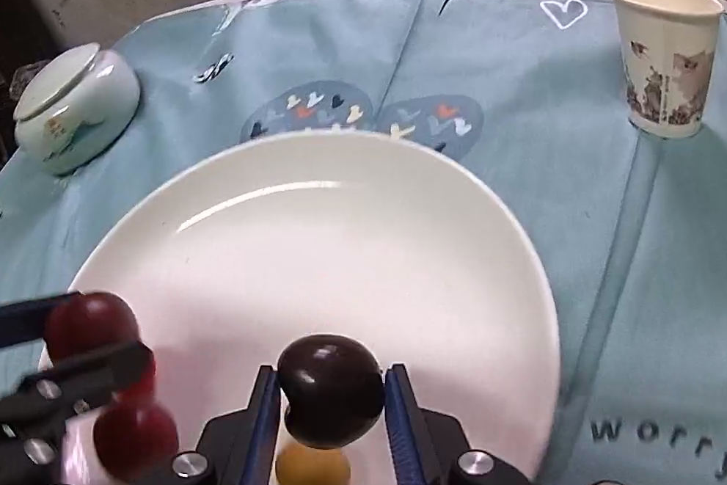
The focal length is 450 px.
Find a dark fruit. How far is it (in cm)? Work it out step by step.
Position in the image: (330, 380)
Edges: (287, 397), (382, 382)
Size in the image = √((382 − 287)² + (397 − 382)²) = 96 px
True size ≈ 2.6 cm
Distance = focal length × true size / size in the image = 450 × 2.6 / 96 = 12.2 cm
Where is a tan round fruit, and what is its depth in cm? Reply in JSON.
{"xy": [313, 476], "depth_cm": 14.8}
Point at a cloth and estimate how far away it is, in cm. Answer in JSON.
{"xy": [676, 310], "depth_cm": 16.0}
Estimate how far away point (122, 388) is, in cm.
14.6
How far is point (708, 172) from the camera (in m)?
0.187
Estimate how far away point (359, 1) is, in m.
0.386
